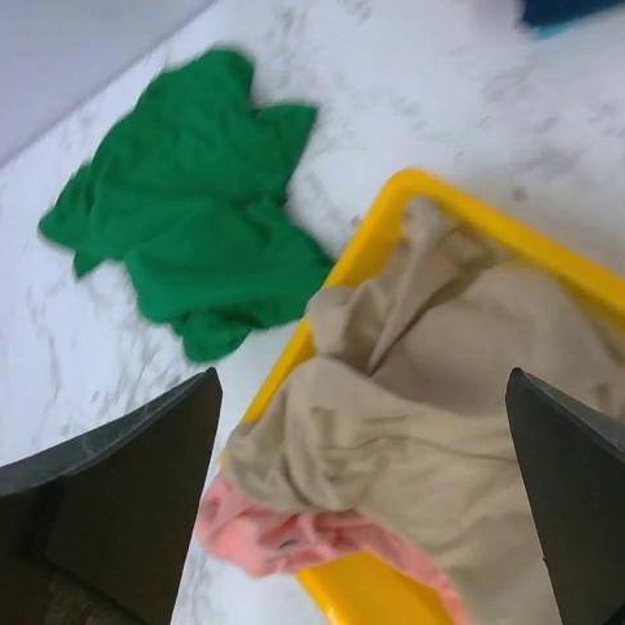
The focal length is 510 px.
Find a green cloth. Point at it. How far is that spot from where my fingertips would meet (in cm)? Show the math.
Where the fingertips would meet: at (362, 384), depth ≈ 14.9 cm
Green cloth: at (179, 198), depth ≈ 45.1 cm
Ahead = object depth - fingertip depth = 45.1 - 14.9 = 30.2 cm
Right of the fingertips ≈ -16.7 cm
Down from the fingertips ≈ -12.3 cm
Distance = sqrt(ahead^2 + right^2 + down^2) = sqrt(30.2^2 + (-16.7)^2 + (-12.3)^2) = 36.6 cm
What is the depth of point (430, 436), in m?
0.267
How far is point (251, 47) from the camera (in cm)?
50.0
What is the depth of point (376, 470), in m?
0.305
